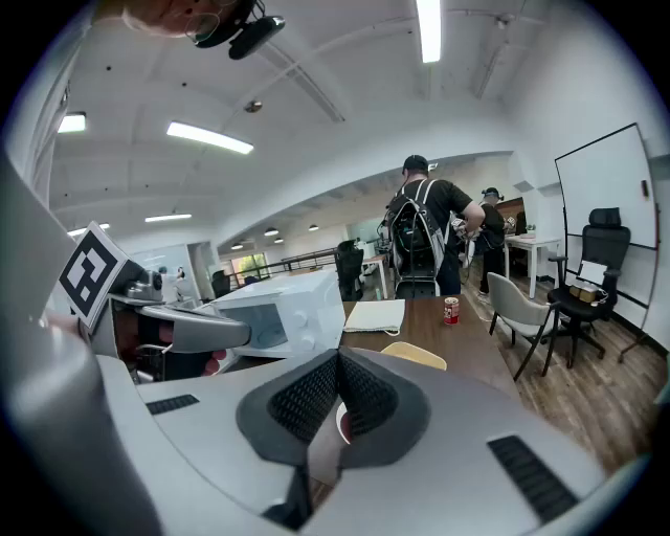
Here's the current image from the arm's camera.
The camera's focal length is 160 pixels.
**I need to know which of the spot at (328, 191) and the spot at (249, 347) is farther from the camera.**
The spot at (328, 191)

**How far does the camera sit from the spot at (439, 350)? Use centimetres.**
Approximately 38.0 cm

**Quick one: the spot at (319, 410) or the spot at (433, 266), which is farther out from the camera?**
The spot at (433, 266)

